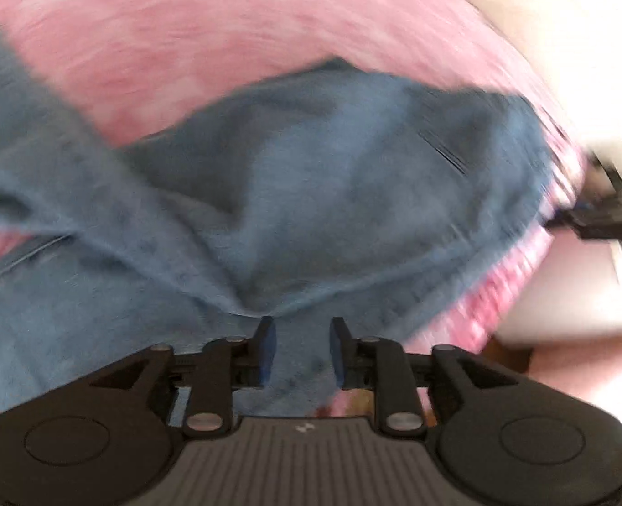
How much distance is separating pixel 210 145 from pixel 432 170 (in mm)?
226

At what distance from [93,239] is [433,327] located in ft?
0.966

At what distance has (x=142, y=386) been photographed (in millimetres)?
71

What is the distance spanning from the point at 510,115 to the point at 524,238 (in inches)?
7.11

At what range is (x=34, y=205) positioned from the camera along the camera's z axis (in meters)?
0.191

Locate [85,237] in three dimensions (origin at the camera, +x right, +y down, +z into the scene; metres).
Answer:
(-0.157, -0.010, 0.202)

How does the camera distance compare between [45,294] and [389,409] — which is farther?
[45,294]

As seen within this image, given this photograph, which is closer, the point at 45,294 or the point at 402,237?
the point at 45,294

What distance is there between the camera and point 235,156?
0.261 metres

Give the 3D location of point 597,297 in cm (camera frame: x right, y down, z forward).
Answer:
(73.0, 11.6, 64.3)

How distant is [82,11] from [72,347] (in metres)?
0.398

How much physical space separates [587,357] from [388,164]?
32.27 inches

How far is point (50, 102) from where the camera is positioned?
213mm

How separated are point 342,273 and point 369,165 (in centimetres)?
11.2

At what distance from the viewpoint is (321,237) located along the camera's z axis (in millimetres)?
274

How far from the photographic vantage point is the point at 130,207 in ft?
0.701

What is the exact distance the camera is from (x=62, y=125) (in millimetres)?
214

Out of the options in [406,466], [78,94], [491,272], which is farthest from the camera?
[491,272]

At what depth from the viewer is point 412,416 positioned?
0.210ft

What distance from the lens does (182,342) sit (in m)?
0.211

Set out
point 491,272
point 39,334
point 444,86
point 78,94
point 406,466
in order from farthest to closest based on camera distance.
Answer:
point 444,86 > point 491,272 > point 78,94 > point 39,334 > point 406,466

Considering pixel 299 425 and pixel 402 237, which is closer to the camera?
pixel 299 425

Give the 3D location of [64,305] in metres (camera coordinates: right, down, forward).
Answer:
(-0.166, 0.035, 0.186)
